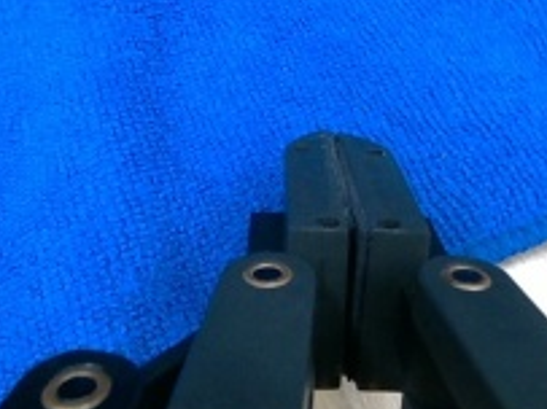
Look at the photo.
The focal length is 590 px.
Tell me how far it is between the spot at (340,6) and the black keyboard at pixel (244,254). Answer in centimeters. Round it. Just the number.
no black keyboard visible
